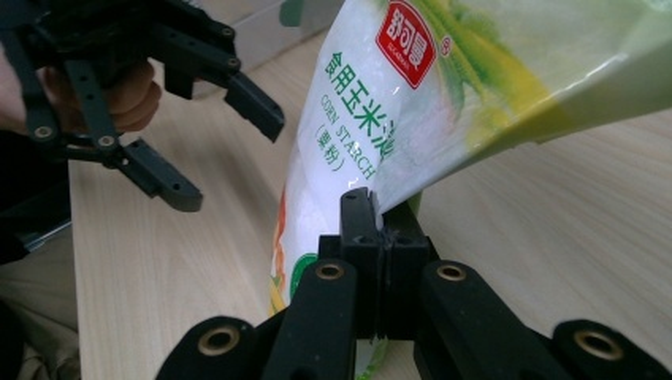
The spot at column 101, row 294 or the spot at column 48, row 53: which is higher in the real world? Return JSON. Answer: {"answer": "spot at column 48, row 53"}
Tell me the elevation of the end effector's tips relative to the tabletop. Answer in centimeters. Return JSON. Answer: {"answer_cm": 9.3}
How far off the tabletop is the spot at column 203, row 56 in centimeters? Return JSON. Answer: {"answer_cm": 10.0}
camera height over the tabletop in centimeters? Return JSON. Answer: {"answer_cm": 18.8}
